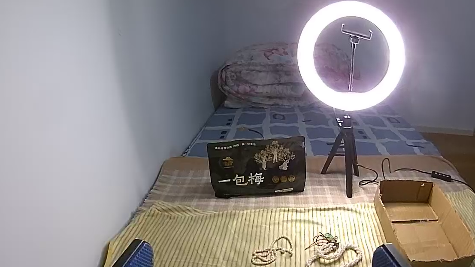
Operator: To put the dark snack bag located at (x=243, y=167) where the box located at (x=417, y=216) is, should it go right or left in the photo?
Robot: Right.
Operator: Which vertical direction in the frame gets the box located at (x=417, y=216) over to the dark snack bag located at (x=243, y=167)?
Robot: Up.
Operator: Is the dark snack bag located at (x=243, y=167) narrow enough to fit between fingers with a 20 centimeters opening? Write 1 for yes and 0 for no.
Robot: 1
